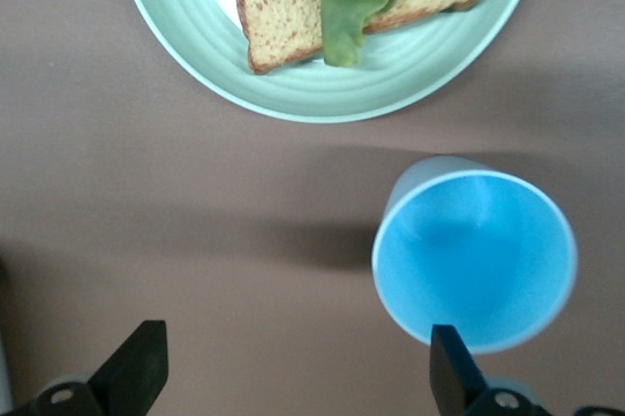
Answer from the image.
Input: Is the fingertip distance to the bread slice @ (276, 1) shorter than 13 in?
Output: yep
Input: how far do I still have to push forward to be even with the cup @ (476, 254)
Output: roughly 7.9 cm
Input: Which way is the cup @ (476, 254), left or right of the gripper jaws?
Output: right
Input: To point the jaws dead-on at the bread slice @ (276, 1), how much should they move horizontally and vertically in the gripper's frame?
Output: 1.4 cm left, 14.2 cm up
